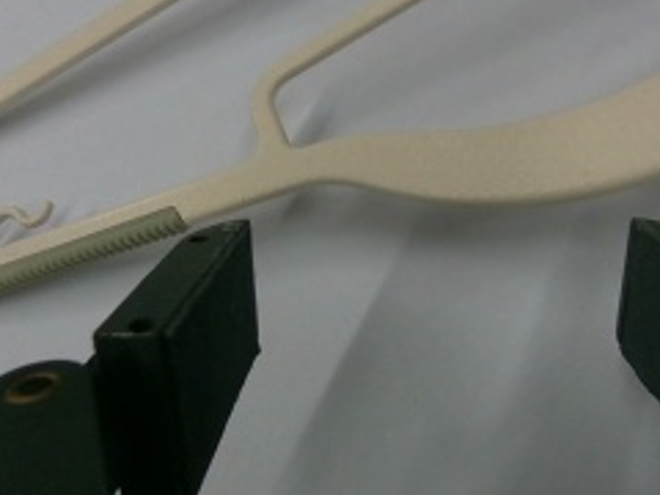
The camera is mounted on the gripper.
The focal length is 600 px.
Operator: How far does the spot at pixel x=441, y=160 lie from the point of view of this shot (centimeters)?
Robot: 12.0 cm.
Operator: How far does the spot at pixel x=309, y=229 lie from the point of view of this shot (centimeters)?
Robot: 14.2 cm.
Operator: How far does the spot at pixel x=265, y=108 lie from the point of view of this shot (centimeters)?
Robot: 15.9 cm.
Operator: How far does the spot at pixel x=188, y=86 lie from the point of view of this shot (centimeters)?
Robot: 17.7 cm.
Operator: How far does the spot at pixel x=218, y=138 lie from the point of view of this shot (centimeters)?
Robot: 16.4 cm.
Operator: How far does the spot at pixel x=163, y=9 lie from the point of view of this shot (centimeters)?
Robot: 19.4 cm.
